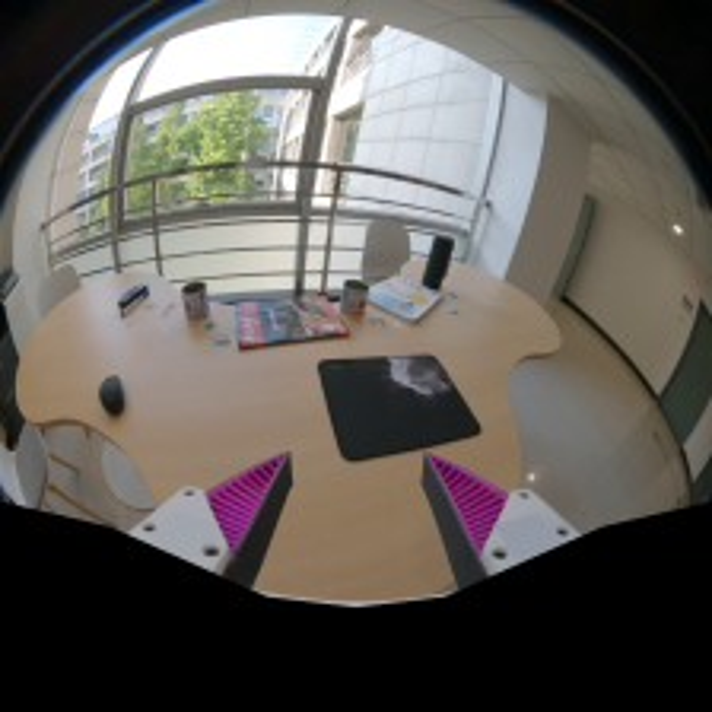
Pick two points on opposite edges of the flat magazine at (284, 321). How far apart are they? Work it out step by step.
Real size ≈ 27.6 cm
Opposite edges: (235, 325), (340, 317)
Size in pixels = √((340 - 235)² + (325 - 317)²) = 105 px
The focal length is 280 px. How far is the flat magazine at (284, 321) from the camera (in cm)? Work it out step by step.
Depth = focal length · real size / size in pixels = 280 · 27.6 / 105 = 73.6 cm
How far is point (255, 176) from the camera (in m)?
1.50
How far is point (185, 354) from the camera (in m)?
0.55
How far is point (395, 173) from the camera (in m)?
1.68
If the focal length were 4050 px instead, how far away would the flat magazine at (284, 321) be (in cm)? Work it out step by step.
Depth = focal length · real size / size in pixels = 4050 · 27.6 / 105 = 1064.6 cm
